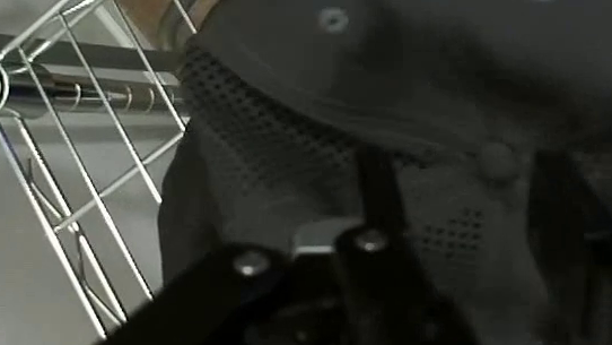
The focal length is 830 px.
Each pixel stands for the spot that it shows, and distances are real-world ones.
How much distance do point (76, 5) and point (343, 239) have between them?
335 mm

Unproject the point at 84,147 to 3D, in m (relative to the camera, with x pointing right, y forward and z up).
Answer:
(-0.298, 1.117, 0.034)

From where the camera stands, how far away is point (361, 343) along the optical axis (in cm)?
10.4

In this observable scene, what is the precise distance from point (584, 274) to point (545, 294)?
0.107 ft

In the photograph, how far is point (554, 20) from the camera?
0.18m

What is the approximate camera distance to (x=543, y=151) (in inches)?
6.94

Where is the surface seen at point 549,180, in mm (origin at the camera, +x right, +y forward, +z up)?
(46, 157, -1)

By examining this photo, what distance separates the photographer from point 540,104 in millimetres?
181

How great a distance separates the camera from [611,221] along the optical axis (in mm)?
136

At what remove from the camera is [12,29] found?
48.16 inches

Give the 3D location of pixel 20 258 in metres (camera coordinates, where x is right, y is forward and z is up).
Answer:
(-0.298, 0.875, -0.089)

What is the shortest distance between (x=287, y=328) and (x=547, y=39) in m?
0.10

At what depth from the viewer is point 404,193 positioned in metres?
0.18

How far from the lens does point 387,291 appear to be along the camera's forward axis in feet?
0.36

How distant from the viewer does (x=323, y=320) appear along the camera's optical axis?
0.396 ft
